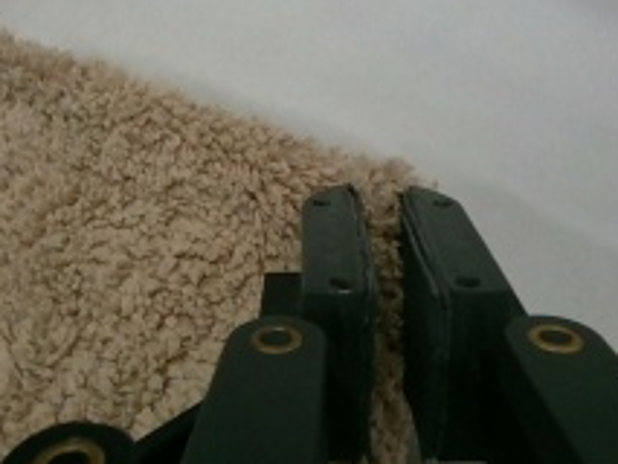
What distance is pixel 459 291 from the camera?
7.3 cm

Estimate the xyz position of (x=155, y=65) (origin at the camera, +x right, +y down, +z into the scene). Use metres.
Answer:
(-0.039, -0.043, 0.161)

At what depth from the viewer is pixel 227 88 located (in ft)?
0.502

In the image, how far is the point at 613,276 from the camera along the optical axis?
11.8cm

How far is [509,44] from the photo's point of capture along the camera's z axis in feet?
0.471

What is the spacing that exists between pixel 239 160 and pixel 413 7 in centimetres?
6.5

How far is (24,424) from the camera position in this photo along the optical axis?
10.1 centimetres

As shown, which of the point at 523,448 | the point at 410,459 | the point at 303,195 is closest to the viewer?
the point at 523,448

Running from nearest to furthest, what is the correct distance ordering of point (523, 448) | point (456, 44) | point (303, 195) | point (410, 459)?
point (523, 448) < point (410, 459) < point (303, 195) < point (456, 44)

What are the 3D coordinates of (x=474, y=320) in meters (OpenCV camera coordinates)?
(0.019, 0.010, 0.074)

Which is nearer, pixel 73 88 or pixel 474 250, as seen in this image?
pixel 474 250

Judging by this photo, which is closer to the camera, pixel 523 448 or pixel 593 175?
pixel 523 448

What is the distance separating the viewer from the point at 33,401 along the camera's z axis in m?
0.102

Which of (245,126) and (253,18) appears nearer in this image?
(245,126)

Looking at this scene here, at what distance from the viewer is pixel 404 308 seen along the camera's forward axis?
3.67 inches

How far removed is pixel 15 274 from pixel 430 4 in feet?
0.367

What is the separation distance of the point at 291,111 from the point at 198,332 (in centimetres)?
6.4

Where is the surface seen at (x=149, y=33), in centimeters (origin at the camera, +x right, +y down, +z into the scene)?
(-4.2, -5.3, 16.6)

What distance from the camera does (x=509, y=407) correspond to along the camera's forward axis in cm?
6.9

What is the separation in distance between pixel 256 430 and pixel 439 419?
3.0cm

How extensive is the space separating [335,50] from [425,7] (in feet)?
0.082

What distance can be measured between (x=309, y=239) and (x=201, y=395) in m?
0.031

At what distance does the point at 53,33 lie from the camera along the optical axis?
172 mm
